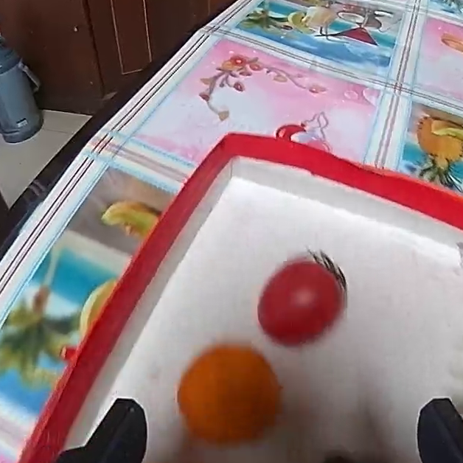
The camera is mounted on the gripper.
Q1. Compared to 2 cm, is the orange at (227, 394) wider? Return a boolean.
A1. true

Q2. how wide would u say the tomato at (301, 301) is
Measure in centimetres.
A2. about 3.7 cm

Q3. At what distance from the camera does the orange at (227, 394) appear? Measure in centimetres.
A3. about 14.0 cm

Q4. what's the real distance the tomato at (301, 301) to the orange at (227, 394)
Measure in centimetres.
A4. about 4.5 cm

